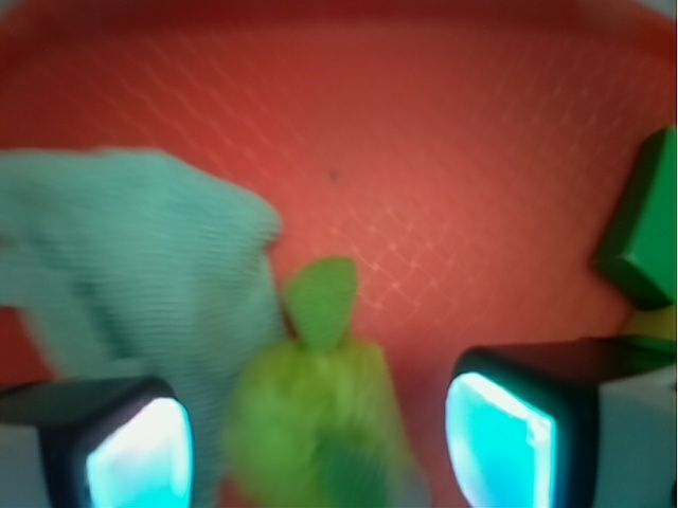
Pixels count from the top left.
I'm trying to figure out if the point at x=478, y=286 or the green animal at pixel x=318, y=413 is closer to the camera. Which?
The green animal at pixel x=318, y=413 is the nearer one.
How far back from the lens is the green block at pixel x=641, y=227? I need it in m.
The depth is 0.101 metres.
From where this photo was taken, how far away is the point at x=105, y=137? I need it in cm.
It's 11.5 centimetres away.
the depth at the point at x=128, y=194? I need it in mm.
It's about 108 millimetres away.
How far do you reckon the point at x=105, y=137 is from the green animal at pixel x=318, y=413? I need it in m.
approx 0.112 metres
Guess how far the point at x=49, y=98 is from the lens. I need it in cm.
Maybe 11.5 centimetres.
